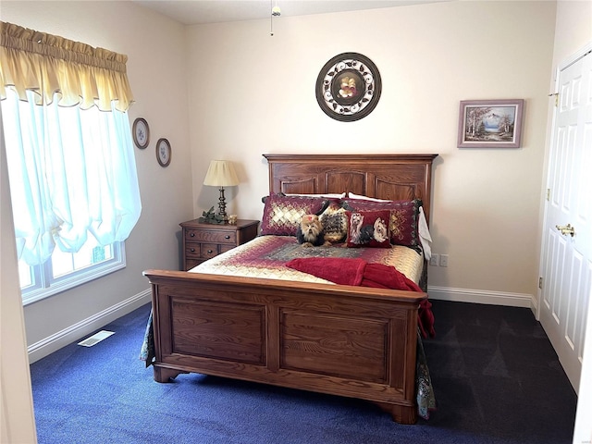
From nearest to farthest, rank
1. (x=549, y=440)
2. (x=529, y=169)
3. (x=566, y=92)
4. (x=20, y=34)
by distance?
1. (x=549, y=440)
2. (x=20, y=34)
3. (x=566, y=92)
4. (x=529, y=169)

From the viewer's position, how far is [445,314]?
3.73m

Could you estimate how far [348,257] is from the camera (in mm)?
3080

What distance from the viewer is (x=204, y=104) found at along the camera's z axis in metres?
4.53

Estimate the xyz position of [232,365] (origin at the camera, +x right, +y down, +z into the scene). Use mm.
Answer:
(-367, 834, 2531)

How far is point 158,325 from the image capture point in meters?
2.64

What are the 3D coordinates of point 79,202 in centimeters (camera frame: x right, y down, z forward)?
(-155, -14, 312)

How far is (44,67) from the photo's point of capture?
9.09 ft

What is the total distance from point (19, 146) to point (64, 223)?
1.90ft

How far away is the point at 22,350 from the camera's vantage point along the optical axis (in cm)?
89

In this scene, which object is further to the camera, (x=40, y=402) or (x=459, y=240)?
(x=459, y=240)

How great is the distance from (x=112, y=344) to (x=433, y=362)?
228 cm

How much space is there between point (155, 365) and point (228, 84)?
288cm

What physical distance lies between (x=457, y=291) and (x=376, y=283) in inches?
76.4

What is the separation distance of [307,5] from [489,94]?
5.73 ft

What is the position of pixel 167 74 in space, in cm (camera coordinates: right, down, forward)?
(-123, -142, 420)

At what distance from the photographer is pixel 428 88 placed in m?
3.87

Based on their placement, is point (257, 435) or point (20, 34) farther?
point (20, 34)

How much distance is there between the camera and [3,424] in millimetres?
850

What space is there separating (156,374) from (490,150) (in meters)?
3.18

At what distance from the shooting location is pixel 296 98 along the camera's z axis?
4234 millimetres

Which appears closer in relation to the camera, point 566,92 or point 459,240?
point 566,92

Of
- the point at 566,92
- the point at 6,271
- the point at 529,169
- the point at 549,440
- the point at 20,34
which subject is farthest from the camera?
the point at 529,169
